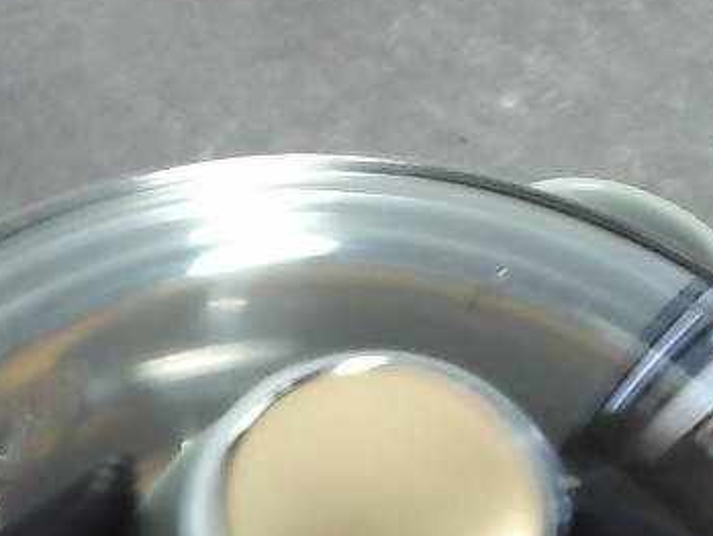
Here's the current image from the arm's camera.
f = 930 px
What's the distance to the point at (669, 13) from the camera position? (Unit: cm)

Approx. 52.9 centimeters.

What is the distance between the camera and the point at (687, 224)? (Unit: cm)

Approx. 24.8 centimeters.

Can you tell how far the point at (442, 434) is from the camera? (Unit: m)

Approx. 0.117 meters.

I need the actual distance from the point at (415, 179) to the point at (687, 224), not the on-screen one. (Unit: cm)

Approx. 7.9 centimeters.

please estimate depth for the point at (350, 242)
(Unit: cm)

Approx. 21.4 centimeters.

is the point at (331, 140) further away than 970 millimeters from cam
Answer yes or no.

No.

